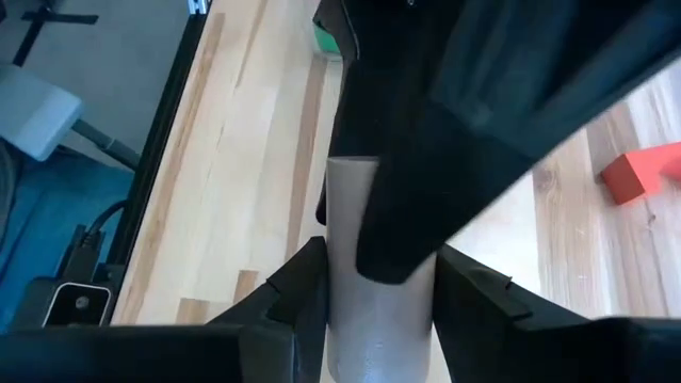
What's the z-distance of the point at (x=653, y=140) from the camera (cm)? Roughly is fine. 26 centimeters
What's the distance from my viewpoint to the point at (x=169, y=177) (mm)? 312 millimeters
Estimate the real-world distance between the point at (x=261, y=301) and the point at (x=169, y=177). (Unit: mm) 284 millimeters
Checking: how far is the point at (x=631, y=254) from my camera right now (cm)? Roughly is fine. 23 centimeters
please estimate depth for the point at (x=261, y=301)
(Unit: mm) 66 millimeters
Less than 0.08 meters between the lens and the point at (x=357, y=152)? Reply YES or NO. NO
